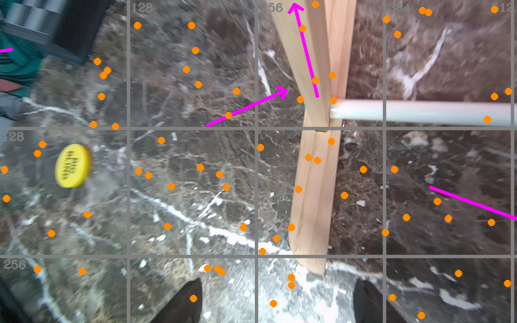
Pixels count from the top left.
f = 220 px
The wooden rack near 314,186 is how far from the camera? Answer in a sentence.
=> I'd estimate 16.2 cm.
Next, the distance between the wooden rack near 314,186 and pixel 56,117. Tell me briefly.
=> Around 35.6 cm.
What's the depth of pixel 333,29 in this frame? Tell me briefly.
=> Approximately 18.0 cm.
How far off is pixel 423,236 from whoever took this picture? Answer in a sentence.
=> That's 14.0 cm.
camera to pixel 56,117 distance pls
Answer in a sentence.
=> It's about 31.6 cm away.
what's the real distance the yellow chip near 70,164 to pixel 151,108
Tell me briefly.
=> About 12.3 cm, straight-line.
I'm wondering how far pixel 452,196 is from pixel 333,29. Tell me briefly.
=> Somewhere around 15.0 cm.
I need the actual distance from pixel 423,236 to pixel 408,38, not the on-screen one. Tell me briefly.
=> Estimated: 14.2 cm.
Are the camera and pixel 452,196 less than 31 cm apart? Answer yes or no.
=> Yes
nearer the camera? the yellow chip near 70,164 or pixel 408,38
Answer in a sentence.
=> Pixel 408,38 is the nearer one.
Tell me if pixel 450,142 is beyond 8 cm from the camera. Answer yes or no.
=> Yes
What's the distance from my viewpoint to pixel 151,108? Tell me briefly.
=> 25.6 cm or so.
